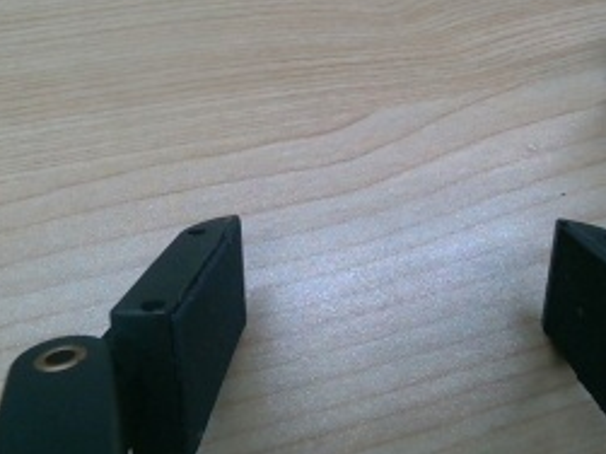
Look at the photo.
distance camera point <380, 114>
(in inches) 5.2
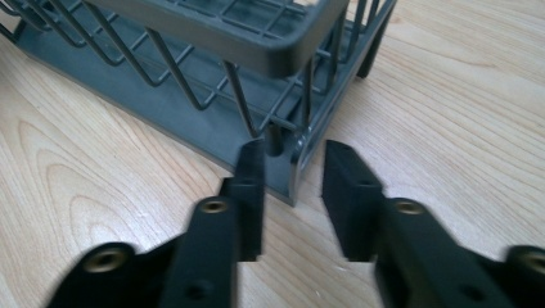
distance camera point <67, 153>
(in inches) 6.6
